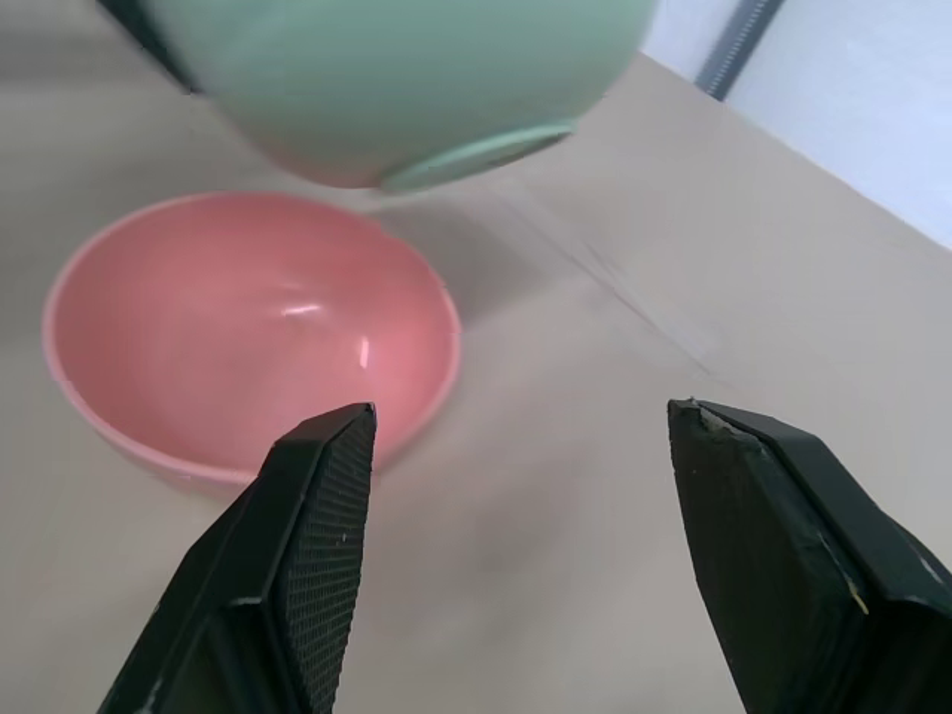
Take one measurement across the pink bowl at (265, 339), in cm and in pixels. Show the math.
Actual span ≈ 13.6 cm
Opposite edges: (43, 339), (458, 339)
Span in the image = 458 - 43 = 415 px
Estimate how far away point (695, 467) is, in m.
0.089
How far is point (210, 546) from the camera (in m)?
0.064
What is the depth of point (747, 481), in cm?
7.2
